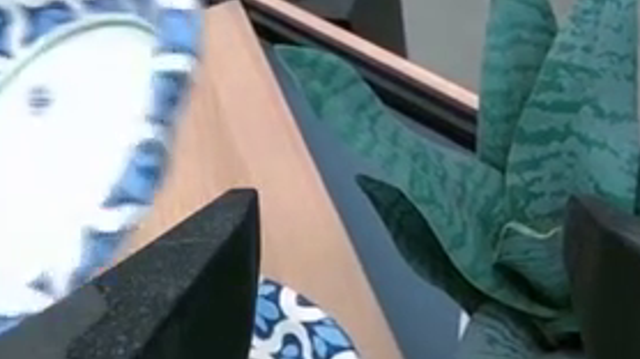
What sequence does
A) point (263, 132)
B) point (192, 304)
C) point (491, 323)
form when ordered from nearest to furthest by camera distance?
1. point (192, 304)
2. point (491, 323)
3. point (263, 132)

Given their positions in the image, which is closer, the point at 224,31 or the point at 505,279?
the point at 505,279

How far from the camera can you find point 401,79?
560 millimetres

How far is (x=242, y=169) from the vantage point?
1.619 ft

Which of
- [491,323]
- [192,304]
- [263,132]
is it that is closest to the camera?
[192,304]

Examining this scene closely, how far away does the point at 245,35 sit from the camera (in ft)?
1.927

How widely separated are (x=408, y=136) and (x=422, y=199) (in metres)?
0.025

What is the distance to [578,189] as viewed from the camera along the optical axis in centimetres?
29.6

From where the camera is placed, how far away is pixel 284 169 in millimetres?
486

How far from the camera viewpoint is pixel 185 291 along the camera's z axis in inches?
3.00

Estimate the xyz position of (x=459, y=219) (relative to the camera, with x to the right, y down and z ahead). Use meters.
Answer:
(0.055, 0.015, 0.296)

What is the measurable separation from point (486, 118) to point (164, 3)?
0.145 m

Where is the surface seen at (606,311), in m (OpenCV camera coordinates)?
(0.035, 0.016, 0.093)

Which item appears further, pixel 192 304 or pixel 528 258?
pixel 528 258

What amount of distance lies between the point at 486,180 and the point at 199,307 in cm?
24.3

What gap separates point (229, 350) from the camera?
0.093 meters

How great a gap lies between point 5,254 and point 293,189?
0.650 ft

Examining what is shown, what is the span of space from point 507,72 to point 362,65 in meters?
0.273

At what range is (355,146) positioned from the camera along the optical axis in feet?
0.910

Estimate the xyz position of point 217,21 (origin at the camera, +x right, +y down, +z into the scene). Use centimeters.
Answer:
(-8.3, -12.9, 60.6)

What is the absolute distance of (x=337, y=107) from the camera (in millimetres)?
275
